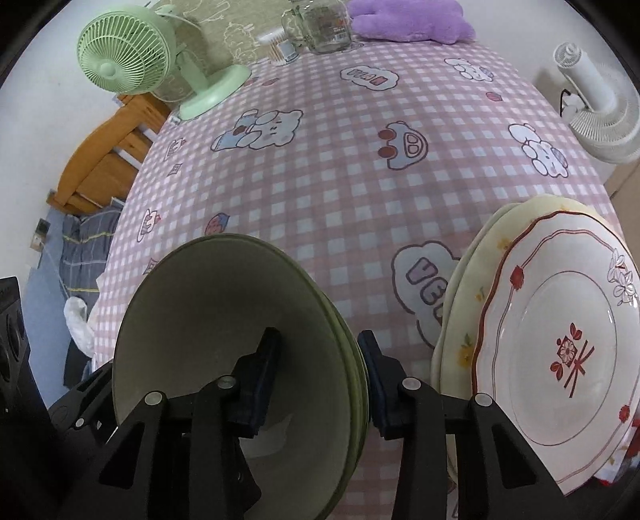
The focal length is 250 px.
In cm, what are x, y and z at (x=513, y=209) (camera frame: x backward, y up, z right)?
(-11.1, 4.0, 11.9)

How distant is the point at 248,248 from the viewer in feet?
0.302

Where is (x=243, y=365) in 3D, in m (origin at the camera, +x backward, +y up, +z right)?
(-0.086, -0.035, -0.028)

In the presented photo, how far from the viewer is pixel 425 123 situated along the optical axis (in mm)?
196

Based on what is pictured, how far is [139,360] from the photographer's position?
10.2cm

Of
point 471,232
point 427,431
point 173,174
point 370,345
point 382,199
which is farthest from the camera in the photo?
point 173,174

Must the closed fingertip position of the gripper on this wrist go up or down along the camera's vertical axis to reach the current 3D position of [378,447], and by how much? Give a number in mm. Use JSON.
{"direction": "down", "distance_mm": 79}

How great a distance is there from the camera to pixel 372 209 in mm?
185

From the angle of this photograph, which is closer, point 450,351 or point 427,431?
point 427,431

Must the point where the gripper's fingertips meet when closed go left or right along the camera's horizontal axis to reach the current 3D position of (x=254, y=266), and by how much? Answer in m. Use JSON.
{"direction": "left", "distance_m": 0.026}

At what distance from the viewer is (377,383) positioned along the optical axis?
79 millimetres

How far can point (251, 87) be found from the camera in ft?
1.065

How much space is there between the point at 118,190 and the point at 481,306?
1133mm

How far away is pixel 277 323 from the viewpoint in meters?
0.109

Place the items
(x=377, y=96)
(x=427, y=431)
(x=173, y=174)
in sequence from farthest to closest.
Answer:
(x=173, y=174), (x=377, y=96), (x=427, y=431)

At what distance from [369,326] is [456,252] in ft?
0.266

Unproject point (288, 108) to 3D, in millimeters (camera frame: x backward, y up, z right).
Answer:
(-262, 213, -38)

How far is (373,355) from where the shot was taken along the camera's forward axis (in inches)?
3.64

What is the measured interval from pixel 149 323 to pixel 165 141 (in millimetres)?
437

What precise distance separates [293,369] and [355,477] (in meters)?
0.105

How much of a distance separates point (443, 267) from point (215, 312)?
0.478 ft

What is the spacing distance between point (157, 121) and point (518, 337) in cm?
78.9

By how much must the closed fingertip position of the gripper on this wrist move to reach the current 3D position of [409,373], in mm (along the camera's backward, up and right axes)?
(-13, -27, 58)

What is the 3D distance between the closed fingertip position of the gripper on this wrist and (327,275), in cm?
6.1

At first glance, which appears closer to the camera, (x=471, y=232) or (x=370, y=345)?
(x=370, y=345)

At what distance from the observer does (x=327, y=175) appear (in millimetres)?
208
